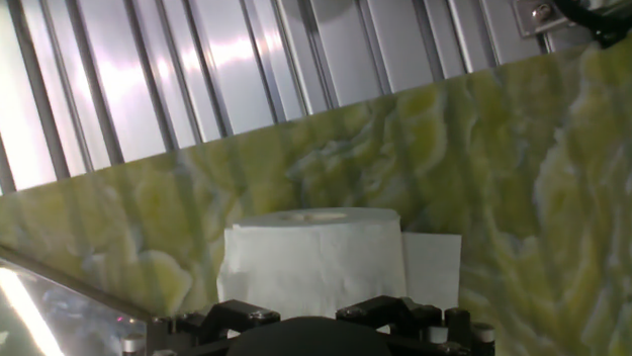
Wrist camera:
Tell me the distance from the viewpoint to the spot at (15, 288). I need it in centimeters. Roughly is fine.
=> 32
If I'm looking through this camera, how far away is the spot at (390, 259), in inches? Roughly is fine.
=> 10
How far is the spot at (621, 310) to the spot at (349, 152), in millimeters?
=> 230
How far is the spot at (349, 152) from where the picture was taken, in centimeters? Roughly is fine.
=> 33
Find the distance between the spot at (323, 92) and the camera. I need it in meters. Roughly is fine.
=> 0.33
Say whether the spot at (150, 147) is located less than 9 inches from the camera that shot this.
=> no
